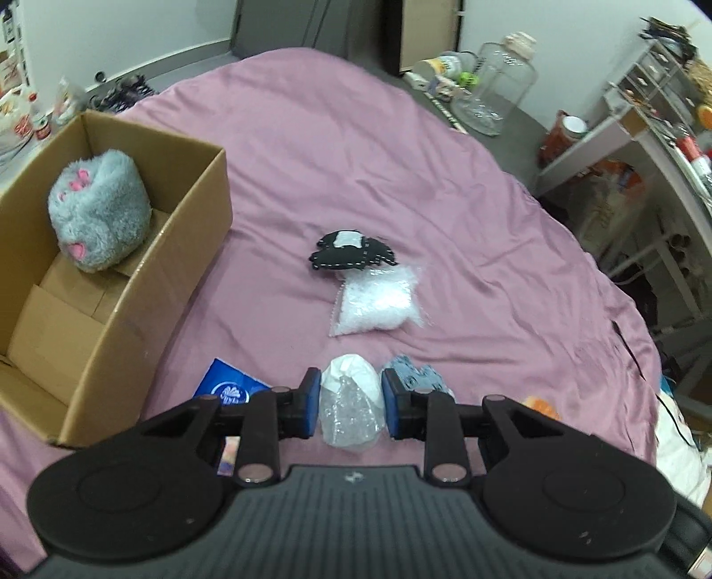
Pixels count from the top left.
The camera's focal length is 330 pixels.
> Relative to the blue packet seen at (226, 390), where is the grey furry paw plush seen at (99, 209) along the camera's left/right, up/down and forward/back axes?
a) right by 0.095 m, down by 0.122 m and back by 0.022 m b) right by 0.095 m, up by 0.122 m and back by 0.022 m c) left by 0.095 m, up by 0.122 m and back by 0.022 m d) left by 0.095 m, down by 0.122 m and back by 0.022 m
c
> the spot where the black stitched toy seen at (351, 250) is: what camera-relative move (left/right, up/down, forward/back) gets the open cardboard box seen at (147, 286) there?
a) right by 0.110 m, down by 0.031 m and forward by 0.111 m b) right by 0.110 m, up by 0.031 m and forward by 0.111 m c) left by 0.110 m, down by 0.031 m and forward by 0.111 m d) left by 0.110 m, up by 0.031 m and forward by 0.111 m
b
